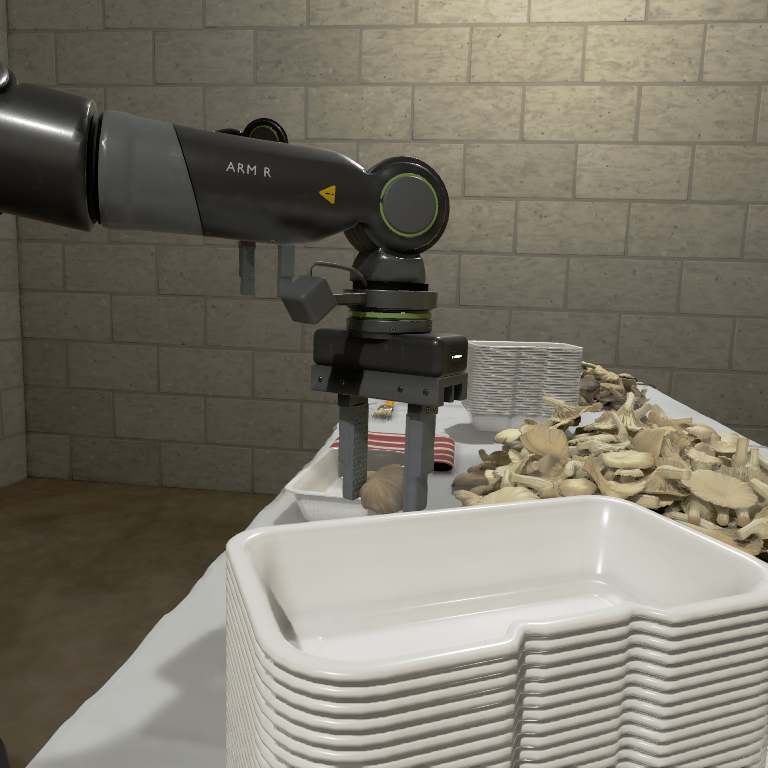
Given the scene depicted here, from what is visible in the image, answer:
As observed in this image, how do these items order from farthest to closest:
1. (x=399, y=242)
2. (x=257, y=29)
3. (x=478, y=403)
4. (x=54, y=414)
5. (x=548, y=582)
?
(x=54, y=414) → (x=257, y=29) → (x=478, y=403) → (x=399, y=242) → (x=548, y=582)

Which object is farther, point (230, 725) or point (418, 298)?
point (418, 298)

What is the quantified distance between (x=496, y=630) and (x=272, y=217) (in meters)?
0.293

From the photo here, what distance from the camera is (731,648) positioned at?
0.640ft

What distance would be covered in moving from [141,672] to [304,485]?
28.1cm

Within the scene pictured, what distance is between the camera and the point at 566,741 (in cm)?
18.7

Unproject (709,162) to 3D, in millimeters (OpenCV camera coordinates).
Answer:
(1289, -877, 2590)

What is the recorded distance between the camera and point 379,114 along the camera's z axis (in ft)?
8.936

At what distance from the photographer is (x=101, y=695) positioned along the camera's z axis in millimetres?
345

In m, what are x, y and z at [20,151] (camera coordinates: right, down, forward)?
(-0.206, -0.132, 0.370)

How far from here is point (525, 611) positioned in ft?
0.823

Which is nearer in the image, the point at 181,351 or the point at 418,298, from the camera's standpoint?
the point at 418,298

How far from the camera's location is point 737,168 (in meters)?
2.580

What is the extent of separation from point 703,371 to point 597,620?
2822 millimetres

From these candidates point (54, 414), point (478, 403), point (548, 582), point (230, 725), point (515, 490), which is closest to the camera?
point (230, 725)

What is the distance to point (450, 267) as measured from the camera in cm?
277.5

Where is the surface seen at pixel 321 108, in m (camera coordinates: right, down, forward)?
(-0.263, -1.158, 2.750)

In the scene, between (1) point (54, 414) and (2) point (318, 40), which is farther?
(1) point (54, 414)

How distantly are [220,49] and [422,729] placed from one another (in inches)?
121.65

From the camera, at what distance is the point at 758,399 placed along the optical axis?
8.829 ft

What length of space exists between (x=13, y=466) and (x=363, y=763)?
11.138 feet

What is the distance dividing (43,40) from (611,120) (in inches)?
96.50

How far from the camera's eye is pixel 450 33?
264.5 cm
